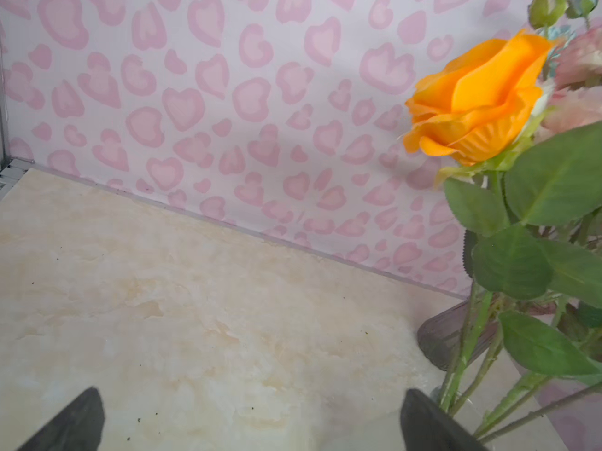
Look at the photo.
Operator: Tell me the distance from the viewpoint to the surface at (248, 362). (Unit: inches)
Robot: Depth: 18.0 in.
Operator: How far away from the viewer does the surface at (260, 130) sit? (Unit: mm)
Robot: Close to 569 mm.
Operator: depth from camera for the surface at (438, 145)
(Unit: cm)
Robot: The surface at (438, 145) sits about 19.4 cm away.
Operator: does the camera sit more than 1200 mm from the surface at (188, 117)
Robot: no
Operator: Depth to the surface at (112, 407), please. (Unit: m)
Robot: Estimated at 0.326 m.
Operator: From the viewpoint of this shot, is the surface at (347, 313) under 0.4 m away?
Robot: no
